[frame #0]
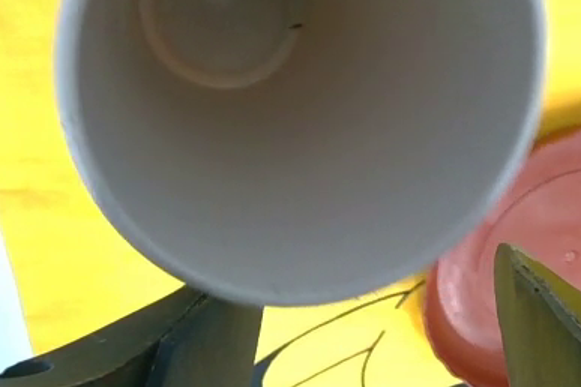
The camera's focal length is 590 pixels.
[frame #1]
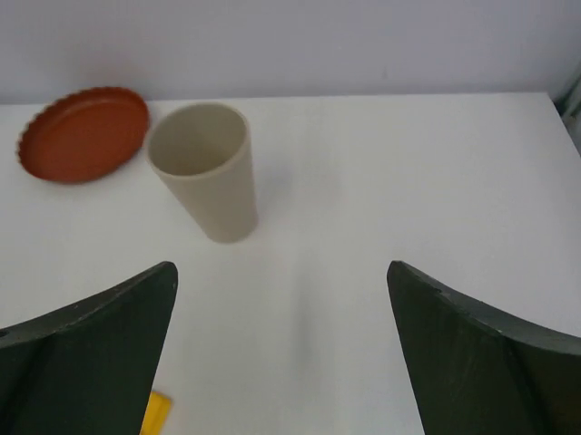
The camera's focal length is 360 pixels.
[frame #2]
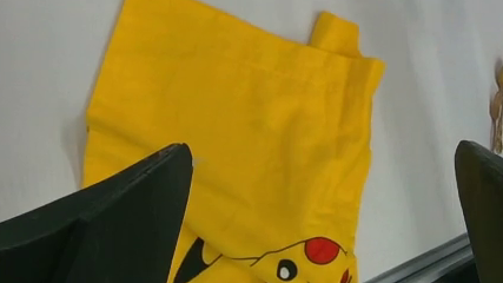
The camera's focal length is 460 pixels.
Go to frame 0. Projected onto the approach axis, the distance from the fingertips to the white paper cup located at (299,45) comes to 10.0 centimetres.
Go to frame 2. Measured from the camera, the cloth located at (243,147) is 47.7 centimetres away.
